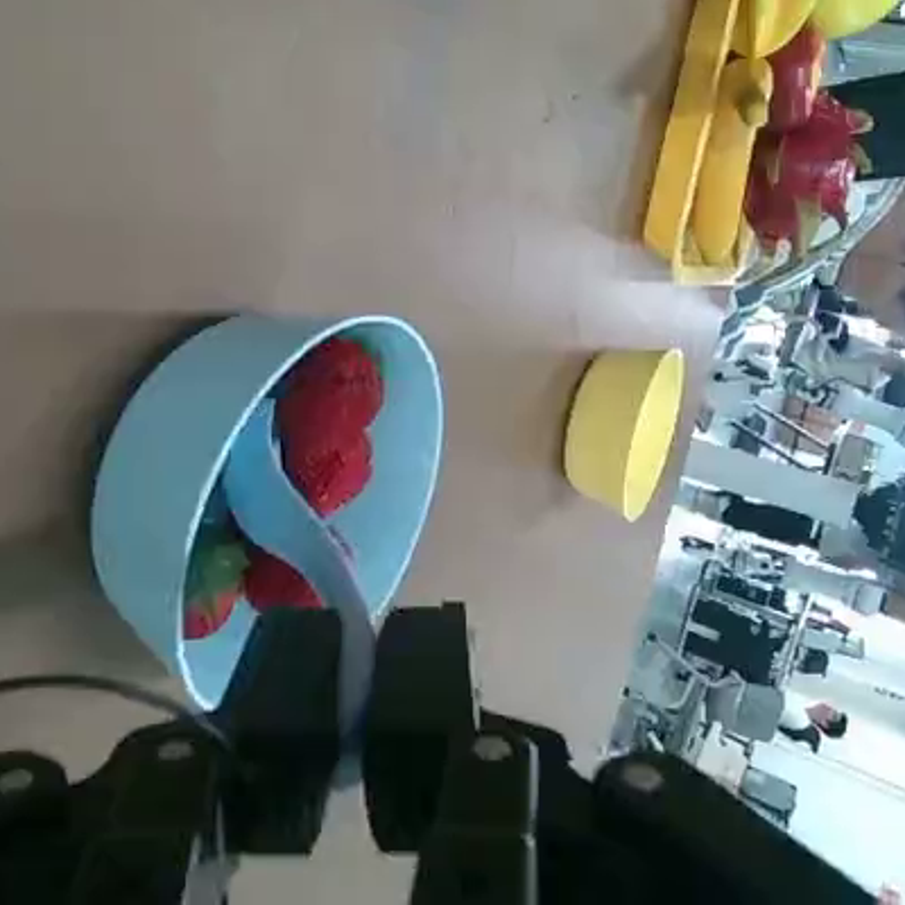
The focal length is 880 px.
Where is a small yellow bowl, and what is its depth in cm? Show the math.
Pixel: (630, 390)
Endpoints: (602, 502), (640, 351)
Size in pixels = √((640 − 602)² + (502 − 351)²) = 156 px
True size ≈ 10.0 cm
Depth = focal length × true size ÷ size in pixels = 880 × 10.0 ÷ 156 = 56.4 cm
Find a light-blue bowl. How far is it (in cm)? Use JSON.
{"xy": [177, 428], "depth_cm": 20.8}
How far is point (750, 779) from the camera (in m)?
2.62
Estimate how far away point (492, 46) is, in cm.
35.7
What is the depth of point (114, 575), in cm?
21.8
